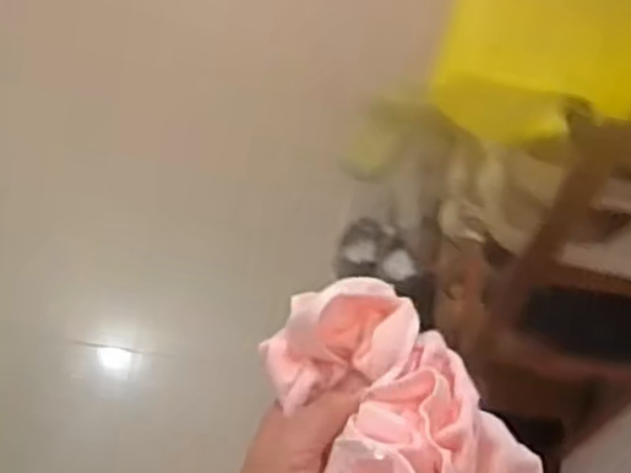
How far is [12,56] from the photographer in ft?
5.961

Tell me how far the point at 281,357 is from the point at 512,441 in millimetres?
134

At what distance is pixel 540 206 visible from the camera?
81.8 cm

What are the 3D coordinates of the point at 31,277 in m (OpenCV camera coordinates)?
(-0.612, 0.095, 1.770)

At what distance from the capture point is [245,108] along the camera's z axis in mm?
1802

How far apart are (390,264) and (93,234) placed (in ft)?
2.263

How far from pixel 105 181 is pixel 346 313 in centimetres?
147.6

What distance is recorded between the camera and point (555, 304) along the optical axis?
1.142 m

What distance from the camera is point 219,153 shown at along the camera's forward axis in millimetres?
1816

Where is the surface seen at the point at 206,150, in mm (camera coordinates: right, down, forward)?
(-235, -178, 1818)

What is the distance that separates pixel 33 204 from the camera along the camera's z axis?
1.787 metres

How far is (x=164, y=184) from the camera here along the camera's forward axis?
1.830 meters

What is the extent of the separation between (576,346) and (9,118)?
50.15 inches

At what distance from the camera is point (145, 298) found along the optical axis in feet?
6.004

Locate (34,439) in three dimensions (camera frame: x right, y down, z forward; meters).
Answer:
(-0.592, 0.429, 1.675)

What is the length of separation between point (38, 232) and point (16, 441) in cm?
45.1

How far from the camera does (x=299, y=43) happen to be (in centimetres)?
180.6

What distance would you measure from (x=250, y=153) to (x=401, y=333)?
1427 mm
